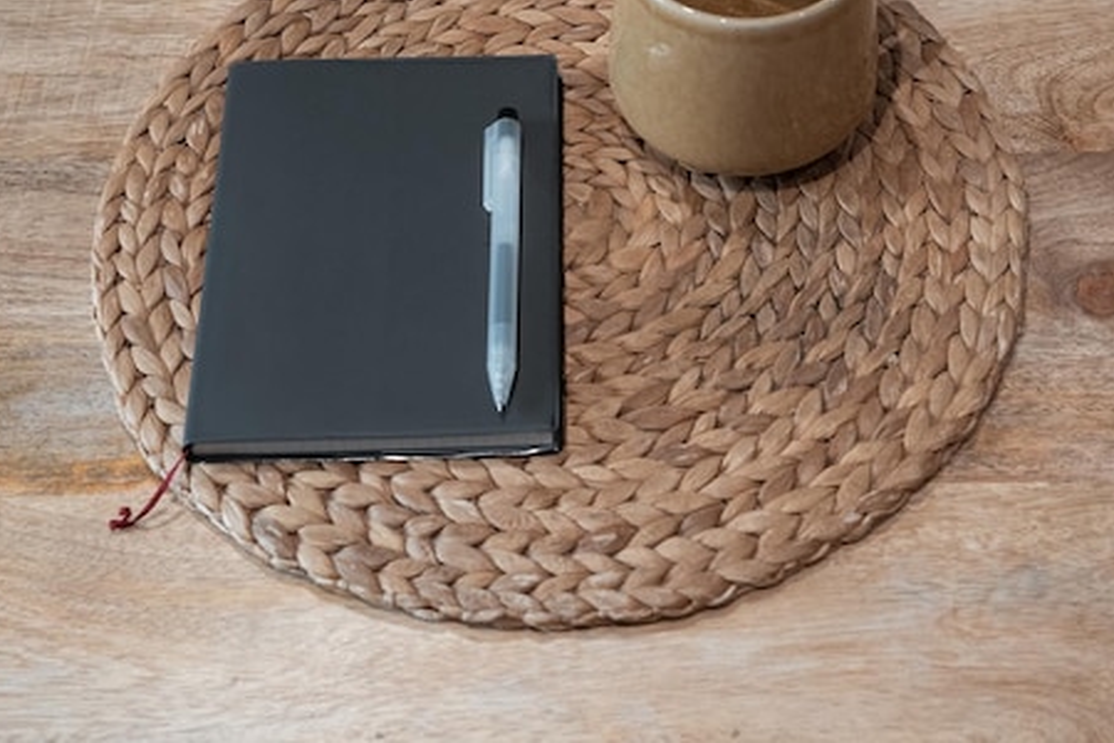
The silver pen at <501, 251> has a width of 1 centimeter.
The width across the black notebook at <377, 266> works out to 14 centimeters.
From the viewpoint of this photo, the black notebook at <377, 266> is 99 centimeters away.
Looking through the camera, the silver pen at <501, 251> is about 99 centimeters away.
